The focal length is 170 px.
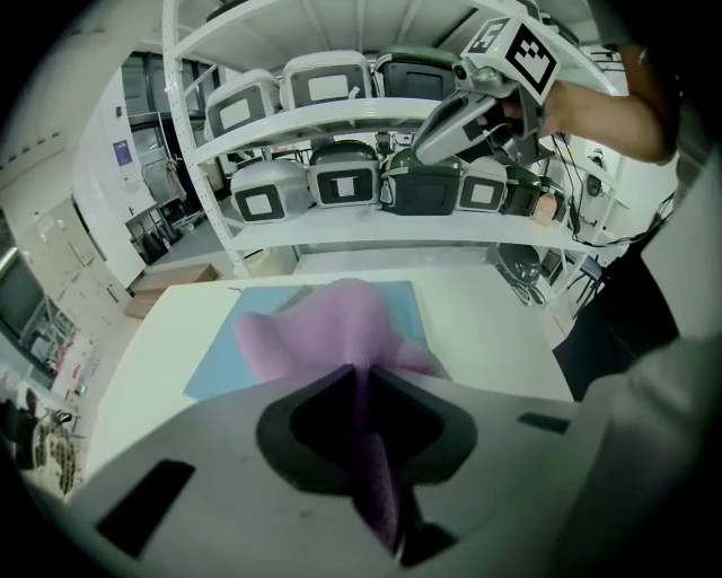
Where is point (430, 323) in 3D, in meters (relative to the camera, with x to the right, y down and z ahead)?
(0.068, 0.036, 0.158)

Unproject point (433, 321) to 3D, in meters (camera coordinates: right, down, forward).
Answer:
(0.072, 0.034, 0.159)

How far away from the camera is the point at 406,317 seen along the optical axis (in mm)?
159

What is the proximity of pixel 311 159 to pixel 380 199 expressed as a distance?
34.4 centimetres

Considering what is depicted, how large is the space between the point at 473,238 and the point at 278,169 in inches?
31.16

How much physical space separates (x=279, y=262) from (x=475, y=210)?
120.9 centimetres

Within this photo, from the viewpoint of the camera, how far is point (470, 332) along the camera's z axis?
14.5cm

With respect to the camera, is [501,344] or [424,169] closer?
[501,344]

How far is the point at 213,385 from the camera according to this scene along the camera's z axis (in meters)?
0.110

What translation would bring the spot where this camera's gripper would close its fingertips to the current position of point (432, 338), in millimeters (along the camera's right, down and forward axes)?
(58, -6, 36)

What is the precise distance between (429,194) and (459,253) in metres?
0.804

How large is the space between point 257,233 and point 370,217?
1.525 feet

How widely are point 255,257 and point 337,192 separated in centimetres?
68.5

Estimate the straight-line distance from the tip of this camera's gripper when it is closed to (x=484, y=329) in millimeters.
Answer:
121

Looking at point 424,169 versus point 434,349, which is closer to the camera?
point 434,349

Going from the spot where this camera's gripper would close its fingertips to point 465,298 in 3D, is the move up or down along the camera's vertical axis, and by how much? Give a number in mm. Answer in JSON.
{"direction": "up", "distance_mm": 40}

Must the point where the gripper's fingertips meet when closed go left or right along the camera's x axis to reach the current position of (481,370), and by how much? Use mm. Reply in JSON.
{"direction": "right", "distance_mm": 94}

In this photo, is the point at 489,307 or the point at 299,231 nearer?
the point at 489,307

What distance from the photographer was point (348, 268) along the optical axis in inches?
46.11

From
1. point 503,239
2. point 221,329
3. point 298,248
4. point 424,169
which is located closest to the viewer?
point 221,329

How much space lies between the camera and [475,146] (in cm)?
14.2

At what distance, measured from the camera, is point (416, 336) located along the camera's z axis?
5.63 inches

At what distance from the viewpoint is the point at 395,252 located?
1249 millimetres

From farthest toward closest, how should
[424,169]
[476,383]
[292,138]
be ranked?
[292,138], [424,169], [476,383]

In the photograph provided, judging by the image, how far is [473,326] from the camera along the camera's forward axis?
14.9cm

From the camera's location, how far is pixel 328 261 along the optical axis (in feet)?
4.060

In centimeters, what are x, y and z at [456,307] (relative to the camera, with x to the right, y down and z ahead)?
(10.2, 2.2, 16.8)
